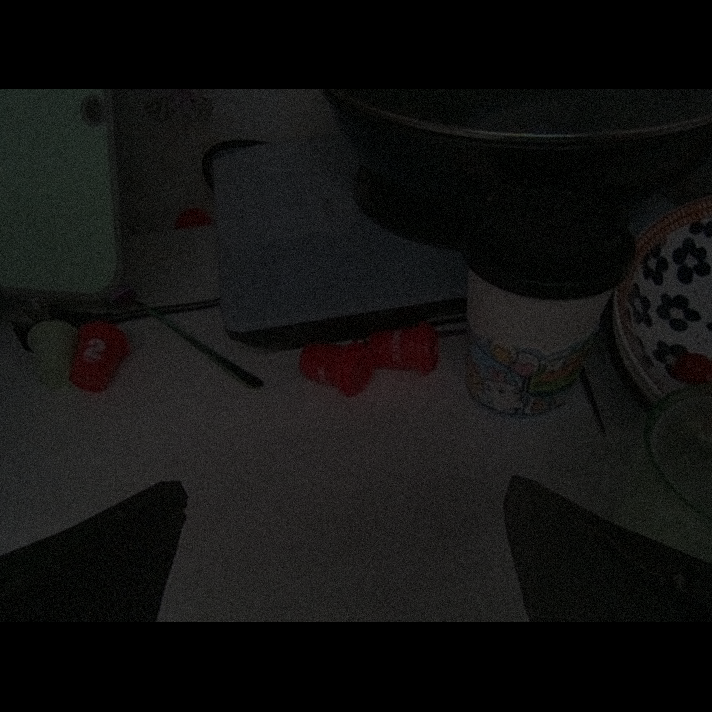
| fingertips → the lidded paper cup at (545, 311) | 7.6 in. |
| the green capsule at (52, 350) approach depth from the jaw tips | 8.4 in. |
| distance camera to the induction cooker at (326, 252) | 16.3 in. |
